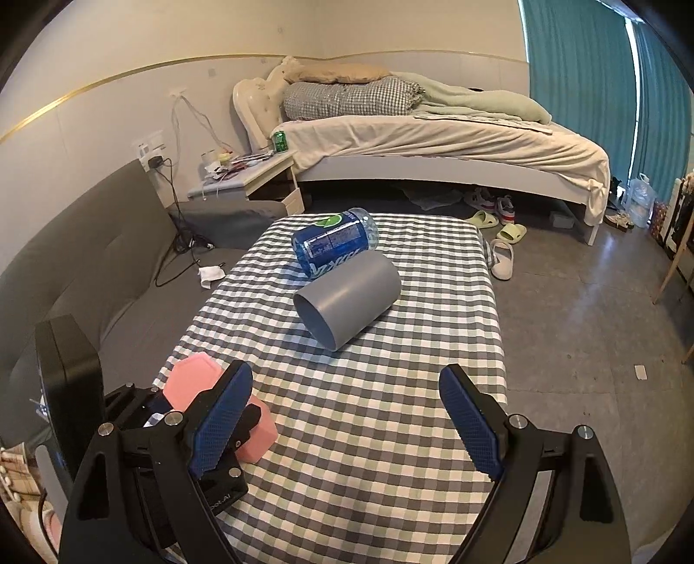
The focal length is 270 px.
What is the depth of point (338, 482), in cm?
17.8
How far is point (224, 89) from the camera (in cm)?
111.7
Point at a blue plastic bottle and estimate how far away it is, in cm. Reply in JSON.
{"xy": [326, 243], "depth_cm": 34.4}
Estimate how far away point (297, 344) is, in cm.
29.3
